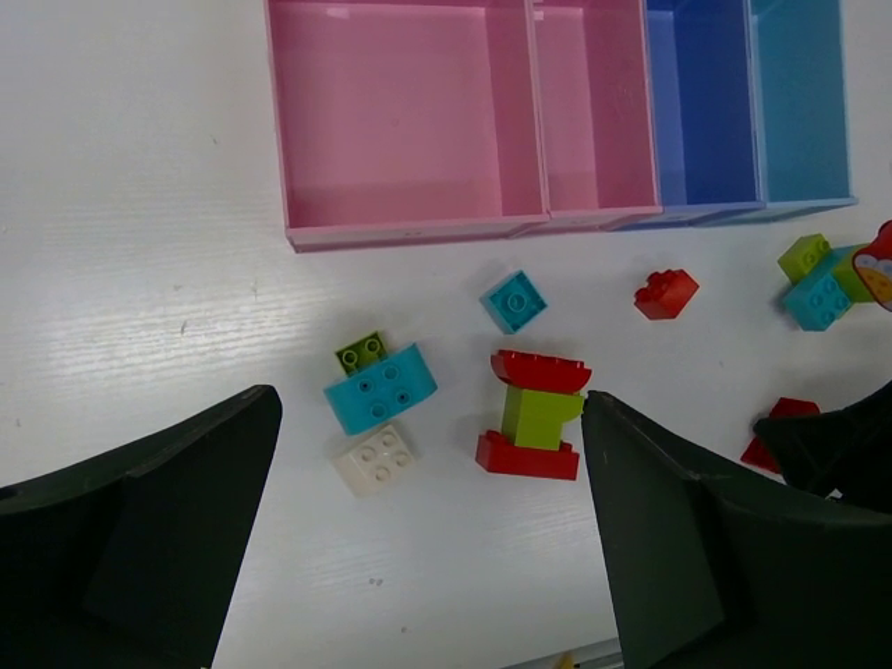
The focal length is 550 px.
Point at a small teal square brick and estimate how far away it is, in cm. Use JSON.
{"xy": [512, 303], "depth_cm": 38.1}
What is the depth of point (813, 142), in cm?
38.8
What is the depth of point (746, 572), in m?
0.065
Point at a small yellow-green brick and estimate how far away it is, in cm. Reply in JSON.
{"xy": [810, 250], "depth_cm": 42.1}
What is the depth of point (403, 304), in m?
0.374
